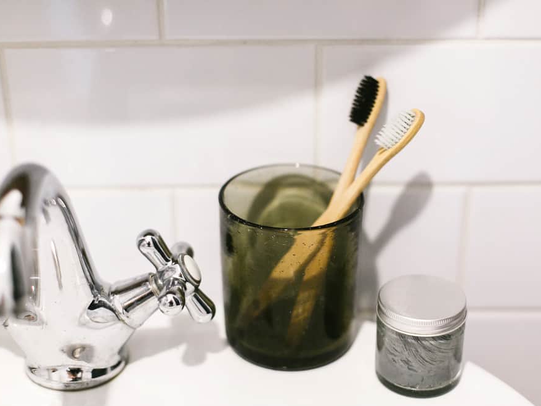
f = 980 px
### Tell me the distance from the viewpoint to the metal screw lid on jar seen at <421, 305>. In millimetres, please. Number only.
571

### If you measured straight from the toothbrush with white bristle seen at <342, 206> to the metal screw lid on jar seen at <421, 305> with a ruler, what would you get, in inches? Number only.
2.9

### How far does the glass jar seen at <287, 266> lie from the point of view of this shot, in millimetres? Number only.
575

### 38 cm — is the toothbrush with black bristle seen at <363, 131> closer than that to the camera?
No

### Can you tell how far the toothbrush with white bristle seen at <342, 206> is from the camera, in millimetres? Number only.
576

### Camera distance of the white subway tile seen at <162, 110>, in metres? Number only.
0.615

